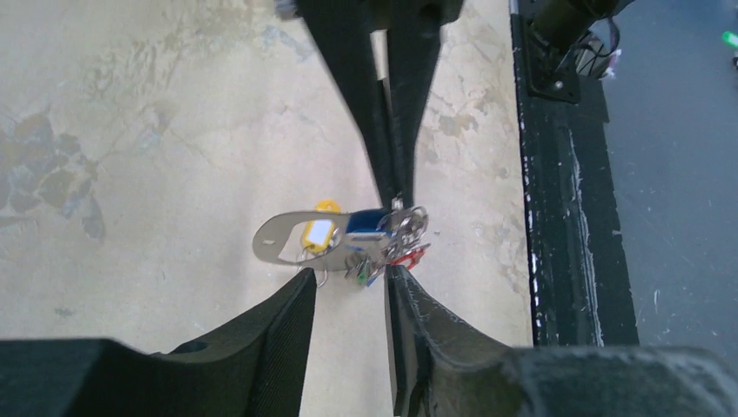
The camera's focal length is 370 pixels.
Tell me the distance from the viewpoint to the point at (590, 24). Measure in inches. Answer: The camera is 16.6 in from the point at (590, 24).
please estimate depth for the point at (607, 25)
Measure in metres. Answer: The camera is 0.456 m from the point at (607, 25).
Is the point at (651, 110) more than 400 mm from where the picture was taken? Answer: yes
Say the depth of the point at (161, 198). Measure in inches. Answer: It's about 11.6 in away.
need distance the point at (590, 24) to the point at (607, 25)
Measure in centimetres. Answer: About 5.6 cm.
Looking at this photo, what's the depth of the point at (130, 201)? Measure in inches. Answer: 11.3 in.
